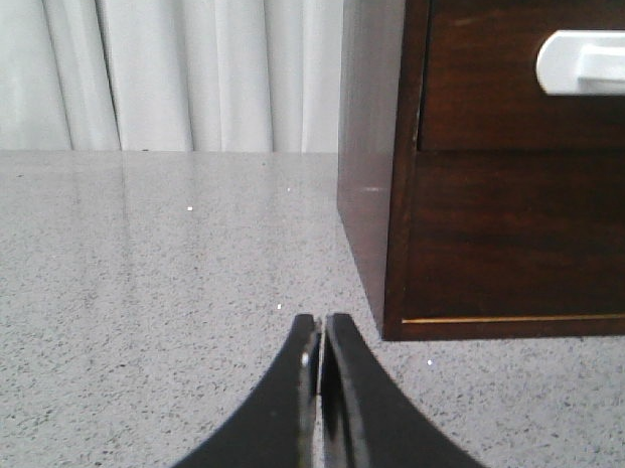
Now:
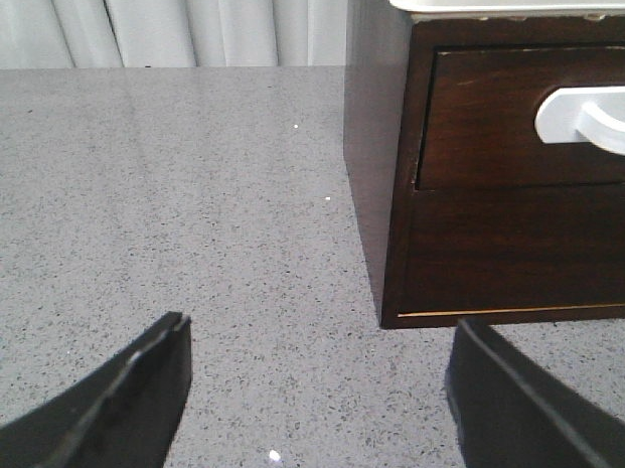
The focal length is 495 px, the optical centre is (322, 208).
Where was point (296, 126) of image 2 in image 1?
[289, 189]
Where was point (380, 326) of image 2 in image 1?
[382, 339]
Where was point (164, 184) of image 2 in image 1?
[147, 226]
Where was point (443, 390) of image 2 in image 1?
[460, 396]
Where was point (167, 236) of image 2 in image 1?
[144, 263]
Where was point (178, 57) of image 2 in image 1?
[176, 141]
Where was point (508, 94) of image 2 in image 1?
[507, 37]
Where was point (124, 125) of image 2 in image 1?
[113, 186]
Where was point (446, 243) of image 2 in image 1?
[452, 220]
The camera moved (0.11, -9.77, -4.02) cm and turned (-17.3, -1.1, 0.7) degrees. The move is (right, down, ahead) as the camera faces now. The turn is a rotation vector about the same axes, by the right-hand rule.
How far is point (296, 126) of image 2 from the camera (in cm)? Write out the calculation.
Match in image 1: (289, 189)
Lens distortion: small
Corrected for the turn = (289, 189) rotated by (17.3, 1.1, -0.7) degrees = (296, 33)
Shift in y = 33 − 126 = -93 px
Pixels from centre = 33 − 208 = -175 px
Depth = (focal length × move down − pixels from centre × move ahead) ÷ shift = (495 × (-9.77) − (-175) × (-4.02)) ÷ (-93) = (-4836.15 − 703.5) ÷ (-93) = -5539.65 ÷ (-93) = 59.6 cm
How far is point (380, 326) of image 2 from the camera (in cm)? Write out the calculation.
Match in image 1: (382, 339)
Lens distortion: small
Corrected for the turn = (382, 339) rotated by (17.3, 1.1, -0.7) degrees = (390, 186)
Shift in y = 186 − 326 = -140 px
Pixels from centre = 186 − 208 = -22 px
Depth = (focal length × move down − pixels from centre × move ahead) ÷ shift = (495 × (-9.77) − (-22) × (-4.02)) ÷ (-140) = (-4836.15 − 88.44) ÷ (-140) = -4924.59 ÷ (-140) = 35.2 cm
